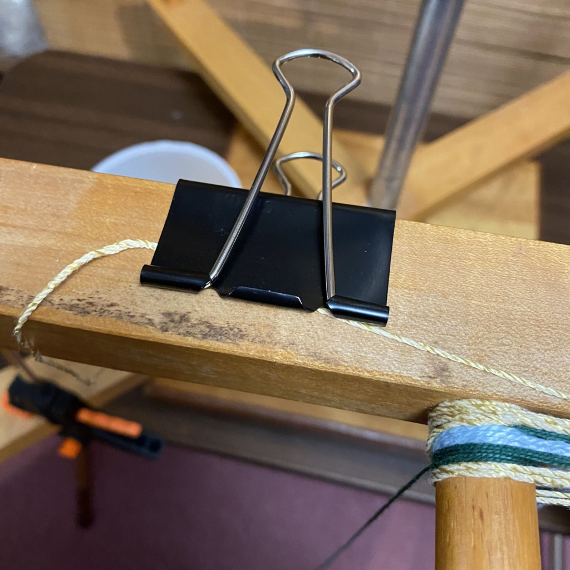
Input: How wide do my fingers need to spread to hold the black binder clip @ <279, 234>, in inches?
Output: I'd say 2 in.
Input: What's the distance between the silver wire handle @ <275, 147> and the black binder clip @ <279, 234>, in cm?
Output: Straight line: 2 cm.
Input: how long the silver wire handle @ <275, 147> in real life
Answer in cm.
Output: Around 6 cm, longest side.
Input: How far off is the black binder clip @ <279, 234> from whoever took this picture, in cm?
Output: Around 17 cm.
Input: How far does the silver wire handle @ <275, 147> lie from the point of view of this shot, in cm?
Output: 17 cm, roughly.
